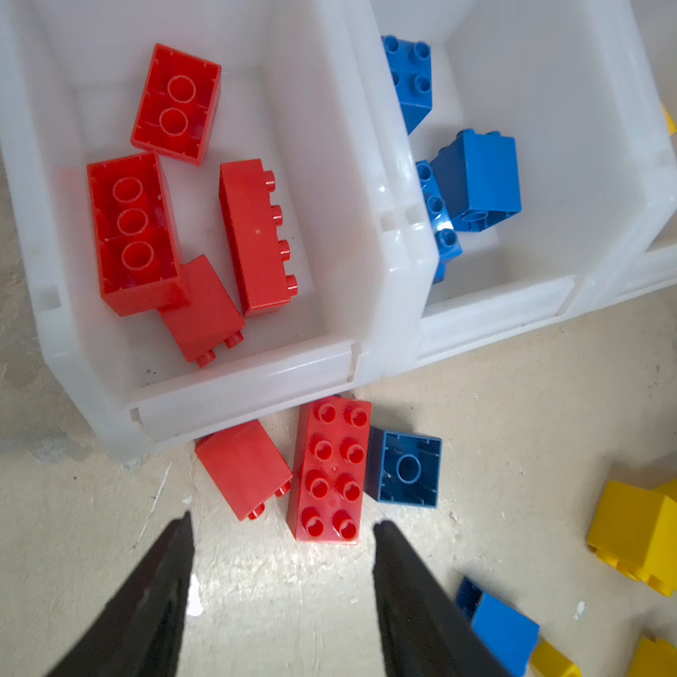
(1) which is closer to the gripper fingertips, the red oblong lego at (x=267, y=288) or the blue lego at (x=474, y=167)?
Solution: red oblong lego
(2) Quick one: is the gripper right or left of the blue brick at (x=403, y=457) in the frame?
Solution: left
(3) would the gripper's fingertips end up short of the blue brick at (x=403, y=457) after going 4 cm forward?
Solution: Yes.
